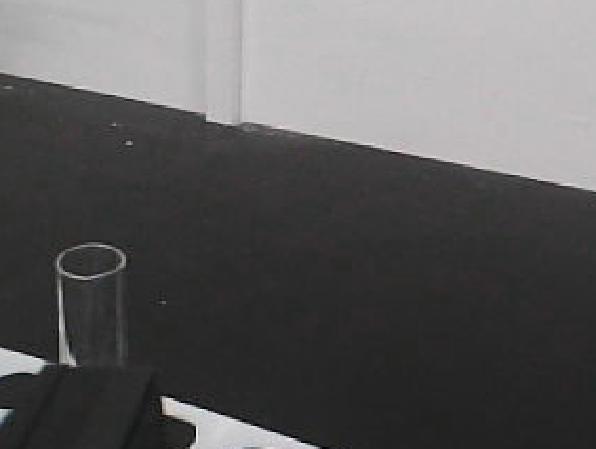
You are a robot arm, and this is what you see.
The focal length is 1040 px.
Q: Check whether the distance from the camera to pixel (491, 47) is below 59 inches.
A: yes
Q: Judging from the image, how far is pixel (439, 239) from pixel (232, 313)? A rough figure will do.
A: 6 inches
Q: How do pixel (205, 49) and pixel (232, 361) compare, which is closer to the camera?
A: pixel (232, 361)
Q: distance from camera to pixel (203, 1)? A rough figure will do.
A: 33 inches
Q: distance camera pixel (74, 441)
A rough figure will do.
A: 4 inches
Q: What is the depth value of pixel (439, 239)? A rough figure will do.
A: 27 inches
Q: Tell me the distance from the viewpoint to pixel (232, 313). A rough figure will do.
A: 24 inches
